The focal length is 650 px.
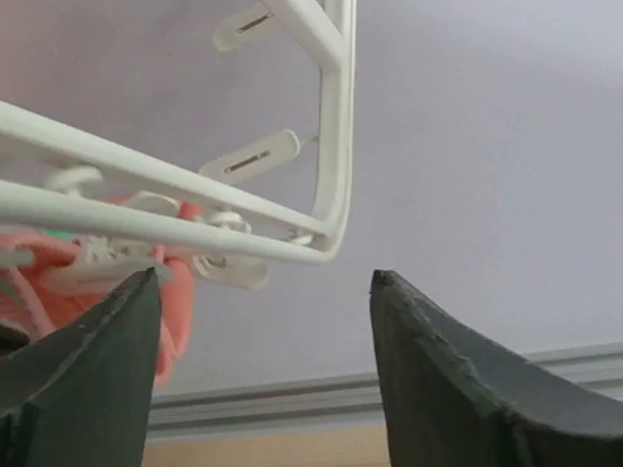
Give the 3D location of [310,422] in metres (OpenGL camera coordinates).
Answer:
(-0.001, -0.169, -0.587)

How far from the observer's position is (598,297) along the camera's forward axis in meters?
0.51

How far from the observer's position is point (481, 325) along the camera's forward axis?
0.54 m

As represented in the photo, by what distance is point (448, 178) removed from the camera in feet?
1.61

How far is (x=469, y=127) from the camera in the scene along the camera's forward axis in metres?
0.47

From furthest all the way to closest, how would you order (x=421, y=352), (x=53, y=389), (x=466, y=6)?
(x=466, y=6) > (x=421, y=352) > (x=53, y=389)

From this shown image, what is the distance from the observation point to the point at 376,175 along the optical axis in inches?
19.74

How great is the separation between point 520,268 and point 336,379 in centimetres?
19.5

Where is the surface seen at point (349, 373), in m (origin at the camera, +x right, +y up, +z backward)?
(0.034, -0.126, -0.595)

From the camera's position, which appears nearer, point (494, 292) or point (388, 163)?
point (388, 163)

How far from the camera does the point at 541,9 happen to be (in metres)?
0.42

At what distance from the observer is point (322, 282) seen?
1.825 feet

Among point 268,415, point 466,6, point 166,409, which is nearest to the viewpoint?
point 466,6

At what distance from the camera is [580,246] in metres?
0.49

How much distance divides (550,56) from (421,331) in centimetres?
38.4

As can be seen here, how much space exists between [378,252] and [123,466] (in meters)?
0.43

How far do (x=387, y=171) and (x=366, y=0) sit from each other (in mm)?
127

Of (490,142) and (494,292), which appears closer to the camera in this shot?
(490,142)

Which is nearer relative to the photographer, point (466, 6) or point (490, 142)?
point (466, 6)

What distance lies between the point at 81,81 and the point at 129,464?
0.46 metres

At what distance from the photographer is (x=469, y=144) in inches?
18.69

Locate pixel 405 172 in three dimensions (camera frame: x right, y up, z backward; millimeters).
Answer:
(70, 46, -495)

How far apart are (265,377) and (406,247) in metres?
0.20
